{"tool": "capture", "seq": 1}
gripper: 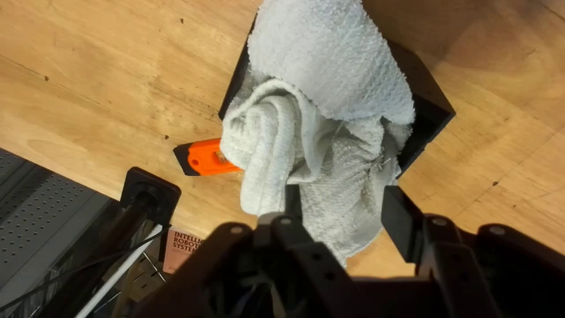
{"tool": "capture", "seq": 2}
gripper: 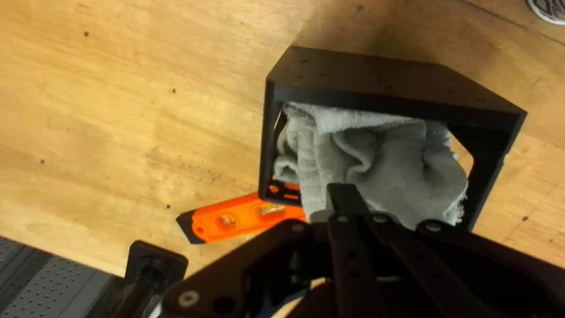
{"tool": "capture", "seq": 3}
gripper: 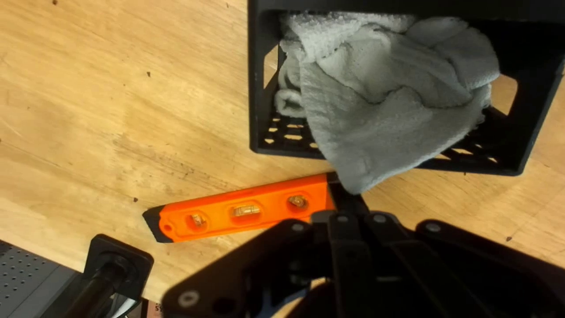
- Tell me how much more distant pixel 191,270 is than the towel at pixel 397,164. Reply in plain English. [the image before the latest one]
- It's 0.233 meters deeper.
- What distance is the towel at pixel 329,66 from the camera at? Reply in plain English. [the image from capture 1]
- It's roughly 0.167 meters from the lens.
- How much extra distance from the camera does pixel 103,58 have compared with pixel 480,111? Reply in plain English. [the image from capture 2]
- Roughly 0.150 meters.
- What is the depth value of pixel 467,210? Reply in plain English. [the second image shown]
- Roughly 0.197 meters.
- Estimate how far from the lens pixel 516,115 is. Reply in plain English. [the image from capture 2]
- Around 0.162 meters.
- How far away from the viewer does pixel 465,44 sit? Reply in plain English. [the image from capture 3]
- Depth: 0.177 meters.
